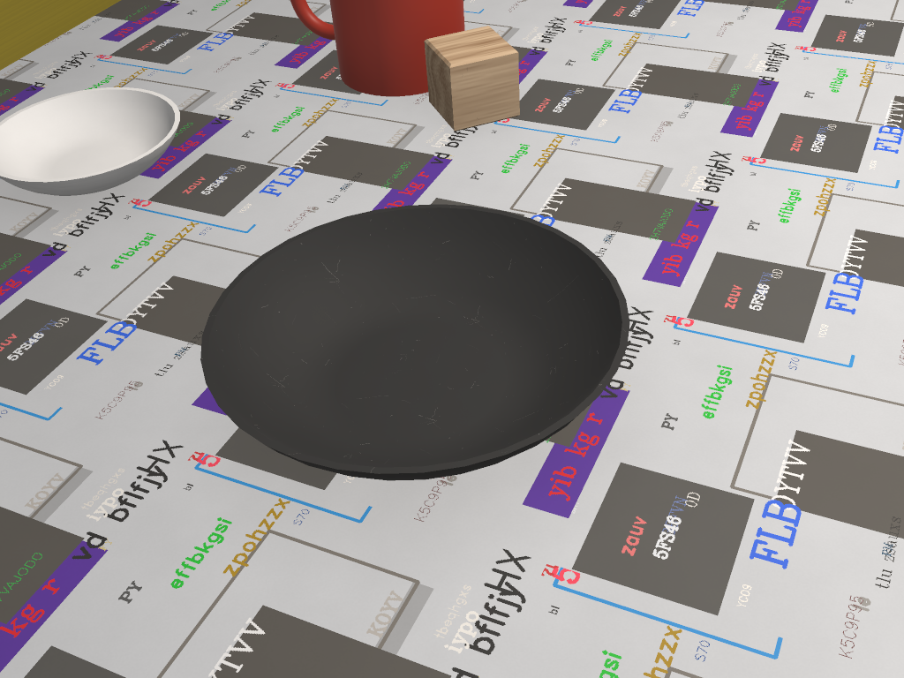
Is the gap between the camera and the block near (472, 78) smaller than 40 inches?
Yes
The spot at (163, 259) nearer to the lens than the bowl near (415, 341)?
No
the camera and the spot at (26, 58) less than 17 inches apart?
No
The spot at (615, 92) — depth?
Roughly 25.6 inches
